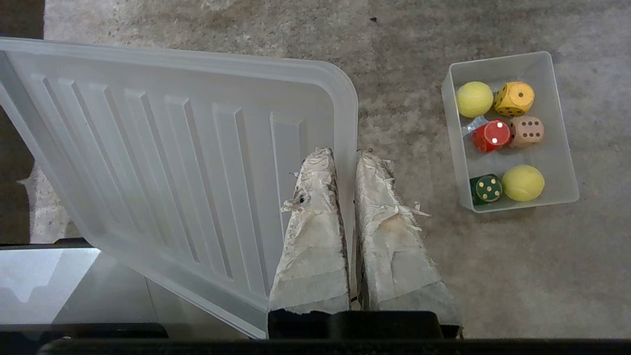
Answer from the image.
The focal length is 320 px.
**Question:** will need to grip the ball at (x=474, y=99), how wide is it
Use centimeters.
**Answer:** Roughly 6.3 cm

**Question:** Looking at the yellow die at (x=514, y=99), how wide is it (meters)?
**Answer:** Roughly 0.062 m

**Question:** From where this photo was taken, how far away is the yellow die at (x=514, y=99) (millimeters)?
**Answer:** Roughly 574 mm

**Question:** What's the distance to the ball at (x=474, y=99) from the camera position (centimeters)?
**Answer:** Roughly 57.2 cm

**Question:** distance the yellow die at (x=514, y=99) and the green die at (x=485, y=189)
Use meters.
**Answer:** Roughly 0.172 m

